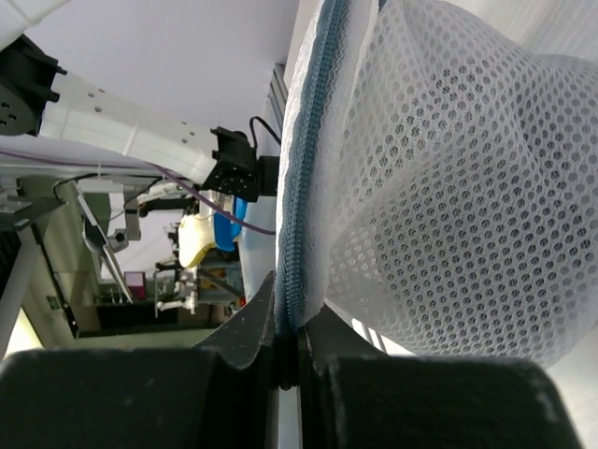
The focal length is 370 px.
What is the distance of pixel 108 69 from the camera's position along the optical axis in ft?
2.27

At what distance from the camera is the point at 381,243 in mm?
143

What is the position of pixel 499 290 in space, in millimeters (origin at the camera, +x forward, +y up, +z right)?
(146, -25, 80)

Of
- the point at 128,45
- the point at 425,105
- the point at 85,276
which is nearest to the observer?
the point at 425,105

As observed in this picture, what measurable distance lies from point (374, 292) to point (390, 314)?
1.3 cm

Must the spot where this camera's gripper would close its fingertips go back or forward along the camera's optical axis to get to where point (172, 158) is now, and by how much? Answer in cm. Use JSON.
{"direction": "forward", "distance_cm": 32.2}

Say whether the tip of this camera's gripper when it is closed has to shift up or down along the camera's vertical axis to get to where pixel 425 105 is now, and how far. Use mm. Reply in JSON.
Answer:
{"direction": "up", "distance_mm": 62}

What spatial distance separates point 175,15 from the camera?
646mm

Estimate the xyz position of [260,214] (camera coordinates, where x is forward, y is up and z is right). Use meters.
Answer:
(0.856, 0.030, -0.090)

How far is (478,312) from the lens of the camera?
14.7cm

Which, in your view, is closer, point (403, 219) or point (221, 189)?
point (403, 219)

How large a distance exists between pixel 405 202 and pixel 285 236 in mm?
64

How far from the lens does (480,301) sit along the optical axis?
0.15 metres

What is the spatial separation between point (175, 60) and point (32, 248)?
15.108 ft

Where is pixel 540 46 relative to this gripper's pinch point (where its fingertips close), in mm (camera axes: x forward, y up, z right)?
(48, 119, 135)

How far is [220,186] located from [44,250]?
4976 mm

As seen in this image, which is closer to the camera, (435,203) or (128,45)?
(435,203)

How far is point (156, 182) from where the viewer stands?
2.925 ft

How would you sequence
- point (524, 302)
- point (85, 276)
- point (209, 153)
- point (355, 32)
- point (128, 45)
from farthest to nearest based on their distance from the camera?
point (85, 276) > point (128, 45) > point (209, 153) > point (524, 302) > point (355, 32)

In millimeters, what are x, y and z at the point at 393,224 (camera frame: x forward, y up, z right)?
(140, 1, 36)

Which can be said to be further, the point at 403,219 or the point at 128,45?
the point at 128,45

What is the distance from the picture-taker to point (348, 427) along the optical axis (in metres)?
0.03

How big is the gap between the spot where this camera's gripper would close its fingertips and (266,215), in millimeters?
651

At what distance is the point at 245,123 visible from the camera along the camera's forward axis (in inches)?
33.13

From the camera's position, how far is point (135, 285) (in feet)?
12.07

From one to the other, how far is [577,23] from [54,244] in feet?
17.22

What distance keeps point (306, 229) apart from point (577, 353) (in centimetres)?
17.1
